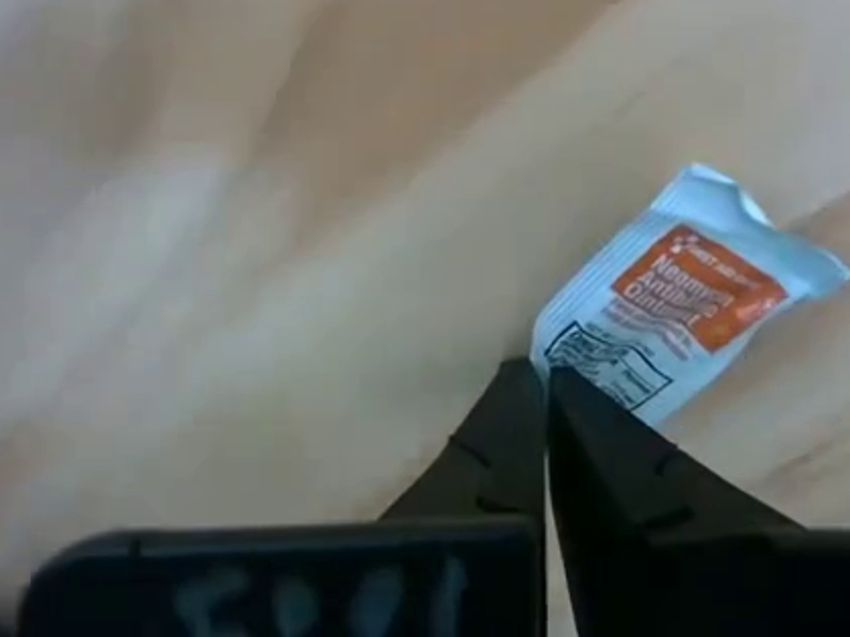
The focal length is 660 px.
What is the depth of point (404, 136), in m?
0.090
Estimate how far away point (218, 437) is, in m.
0.122
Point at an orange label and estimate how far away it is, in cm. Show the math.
Location: (690, 282)
Opposite edges: (679, 323), (725, 249)
Size in pixels = √((725 − 679)² + (323 − 249)²) = 87 px
Real size ≈ 1.4 cm
Distance = focal length × real size / size in pixels = 660 × 1.4 / 87 = 10.6 cm
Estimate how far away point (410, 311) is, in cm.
10.8
